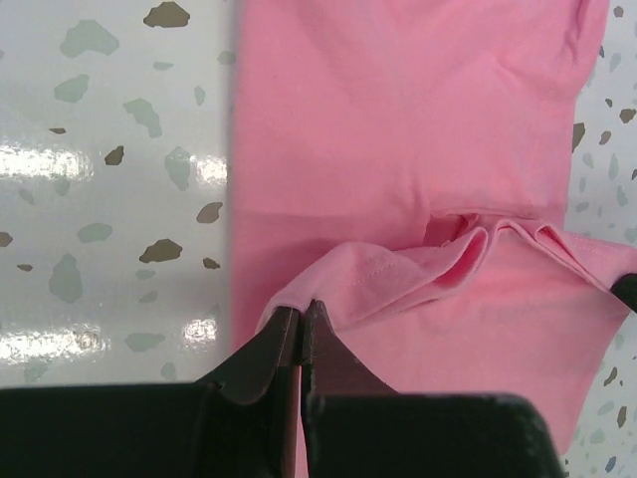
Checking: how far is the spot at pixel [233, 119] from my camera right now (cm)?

18.9 cm.

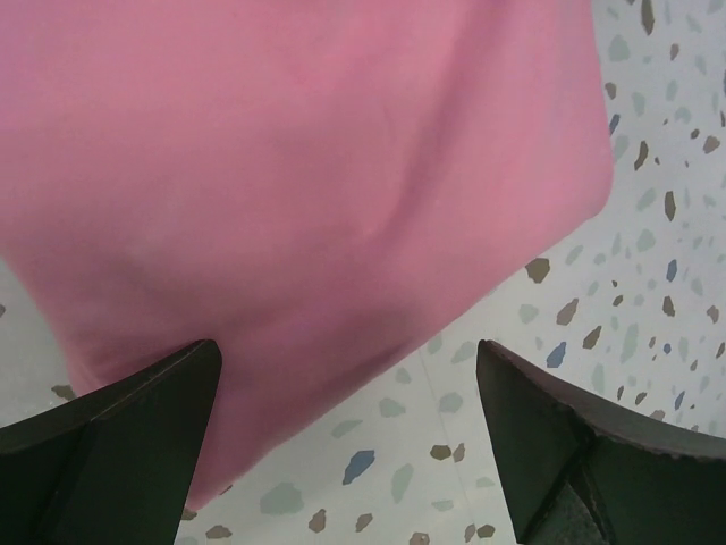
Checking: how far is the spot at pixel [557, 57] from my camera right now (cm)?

19.0 cm.

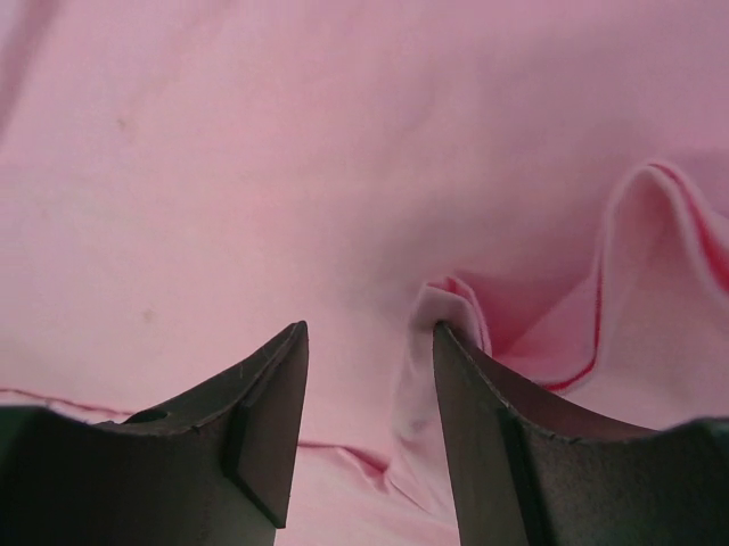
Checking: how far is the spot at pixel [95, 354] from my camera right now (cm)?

28.3 cm.

